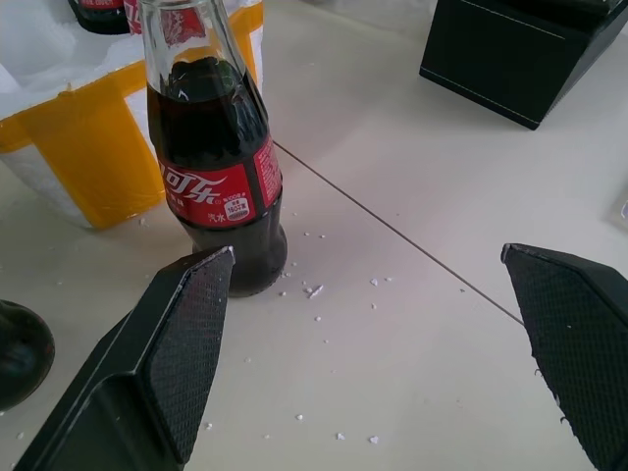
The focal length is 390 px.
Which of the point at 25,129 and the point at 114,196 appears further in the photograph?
the point at 114,196

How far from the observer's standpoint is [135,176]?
0.804 ft

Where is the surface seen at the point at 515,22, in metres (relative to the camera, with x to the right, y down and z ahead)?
(0.160, -0.165, 0.297)

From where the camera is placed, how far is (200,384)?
0.075 metres

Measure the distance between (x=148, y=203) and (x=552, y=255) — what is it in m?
0.248

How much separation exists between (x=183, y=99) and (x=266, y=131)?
1.51 inches

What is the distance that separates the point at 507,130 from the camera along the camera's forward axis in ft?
1.097

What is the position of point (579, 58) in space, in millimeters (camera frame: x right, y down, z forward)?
(206, -135, 293)

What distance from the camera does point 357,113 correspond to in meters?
0.344

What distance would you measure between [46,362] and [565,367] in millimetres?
236

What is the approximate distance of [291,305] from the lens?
23.6cm

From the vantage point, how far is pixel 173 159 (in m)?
0.160

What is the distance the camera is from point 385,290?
0.244 meters

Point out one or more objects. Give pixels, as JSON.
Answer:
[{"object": "black tissue box", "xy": [520, 50]}]

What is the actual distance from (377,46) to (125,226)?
0.314 m

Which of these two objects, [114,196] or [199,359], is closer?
[199,359]

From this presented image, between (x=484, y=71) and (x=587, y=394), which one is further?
(x=484, y=71)

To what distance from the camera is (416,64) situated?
390mm
